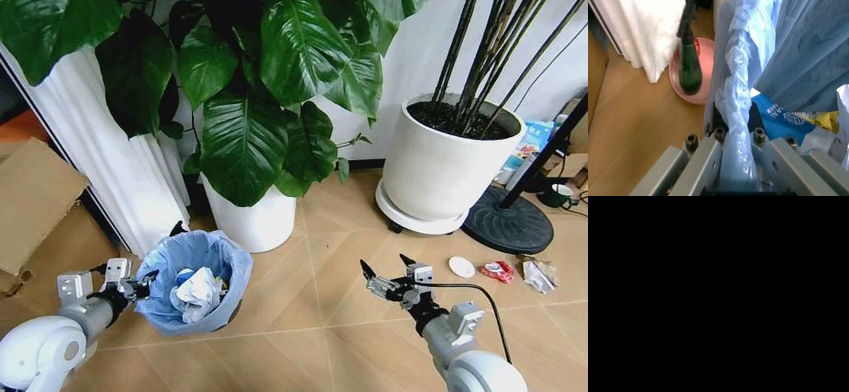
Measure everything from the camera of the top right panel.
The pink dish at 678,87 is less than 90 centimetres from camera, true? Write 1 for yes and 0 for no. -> 1
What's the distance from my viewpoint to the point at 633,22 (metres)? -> 0.359 metres.
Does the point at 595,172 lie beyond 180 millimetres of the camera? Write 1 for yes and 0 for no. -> 1
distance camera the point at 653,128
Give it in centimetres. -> 43.9 centimetres.
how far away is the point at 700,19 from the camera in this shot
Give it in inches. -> 24.1 inches.
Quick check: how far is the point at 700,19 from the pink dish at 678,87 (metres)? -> 0.271 metres.
